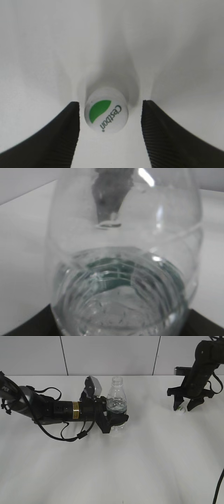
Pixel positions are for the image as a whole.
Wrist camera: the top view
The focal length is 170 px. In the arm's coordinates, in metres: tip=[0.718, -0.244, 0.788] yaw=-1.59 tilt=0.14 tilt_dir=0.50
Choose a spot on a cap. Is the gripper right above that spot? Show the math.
Cap: pixel (106, 115)
Going straight down, the gripper lands at: (111, 113)
Gap right in the picture ≈ -0.004 m
Gap up in the picture ≈ 0.001 m
Picture right, in the arm's axes = (cos(yaw), sin(yaw)) = (cos(-1.59), sin(-1.59)) = (-0.019, -1.000)
Picture up, in the arm's axes = (-sin(yaw), cos(yaw)) = (1.000, -0.019)
Move = gap right · picture right + gap up · picture up = -0.004 · (-0.019, -1.000) + 0.001 · (1.000, -0.019) = (0.001, 0.004) m
Goal = tip + move = (0.718, -0.244) + (0.001, 0.004) = (0.719, -0.240) m
Length of the move = √(0.001² + 0.004²) = 0.004 m
Lined up (within 0.02 m)? 0.004 < 0.02, so yes
